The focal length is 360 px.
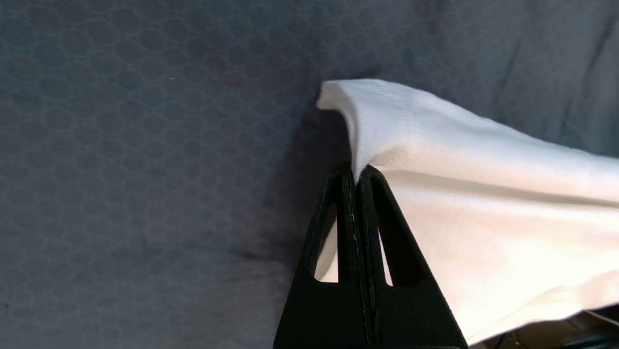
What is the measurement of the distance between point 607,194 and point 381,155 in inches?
7.05

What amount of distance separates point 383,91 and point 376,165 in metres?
0.03

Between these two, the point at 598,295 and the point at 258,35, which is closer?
the point at 258,35

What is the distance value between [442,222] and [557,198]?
80 mm

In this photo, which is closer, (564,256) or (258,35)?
(258,35)

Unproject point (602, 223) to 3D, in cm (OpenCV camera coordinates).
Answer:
(19.1, 3.2, 22.5)

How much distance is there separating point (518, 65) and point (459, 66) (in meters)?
0.04

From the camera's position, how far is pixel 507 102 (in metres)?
0.20

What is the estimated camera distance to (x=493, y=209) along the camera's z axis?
18.7 cm

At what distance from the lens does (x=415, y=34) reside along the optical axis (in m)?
0.15

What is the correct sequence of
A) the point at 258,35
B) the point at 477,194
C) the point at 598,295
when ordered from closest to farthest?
the point at 258,35 < the point at 477,194 < the point at 598,295

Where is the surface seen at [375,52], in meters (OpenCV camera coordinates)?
(0.026, -0.049, 0.146)

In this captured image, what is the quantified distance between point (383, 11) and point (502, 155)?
91mm

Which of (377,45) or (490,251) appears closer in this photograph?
(377,45)

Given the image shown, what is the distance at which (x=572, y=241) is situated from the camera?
8.93 inches

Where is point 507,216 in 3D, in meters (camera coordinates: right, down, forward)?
(0.109, 0.023, 0.192)

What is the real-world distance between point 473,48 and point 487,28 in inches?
0.44

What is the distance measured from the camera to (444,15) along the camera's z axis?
153mm

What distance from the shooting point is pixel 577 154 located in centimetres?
20.4

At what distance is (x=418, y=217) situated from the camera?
176 mm

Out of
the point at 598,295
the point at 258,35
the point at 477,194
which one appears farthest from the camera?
the point at 598,295

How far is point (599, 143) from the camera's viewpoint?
0.24m

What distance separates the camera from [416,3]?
0.474 ft
